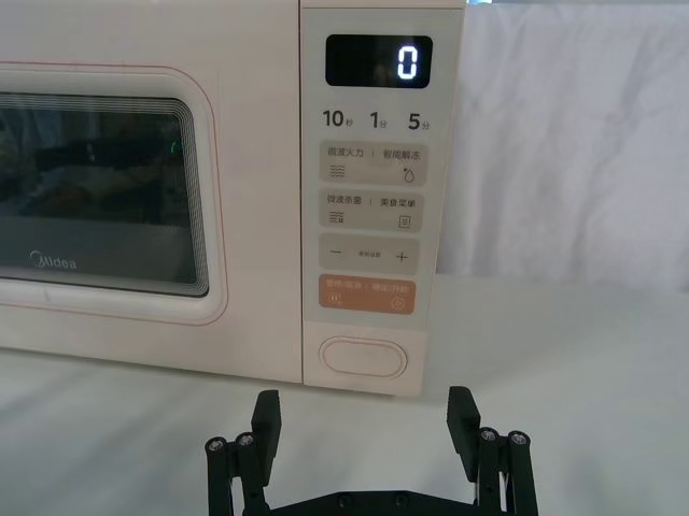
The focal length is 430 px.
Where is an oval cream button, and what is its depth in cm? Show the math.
Position in the image: (364, 357)
Endpoints: (320, 352), (407, 361)
Size in pixels = √((407 − 320)² + (361 − 352)²) = 87 px
Actual size ≈ 5.8 cm
Depth = focal length × actual size ÷ size in pixels = 430 × 5.8 ÷ 87 = 28.7 cm
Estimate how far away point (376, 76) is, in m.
0.213
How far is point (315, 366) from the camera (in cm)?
28.6
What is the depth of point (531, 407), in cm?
30.0
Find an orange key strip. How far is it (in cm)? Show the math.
Position in the image: (368, 295)
Endpoints: (319, 290), (414, 298)
Size in pixels = √((414 − 319)² + (298 − 290)²) = 95 px
Actual size ≈ 5.8 cm
Depth = focal length × actual size ÷ size in pixels = 430 × 5.8 ÷ 95 = 26.3 cm
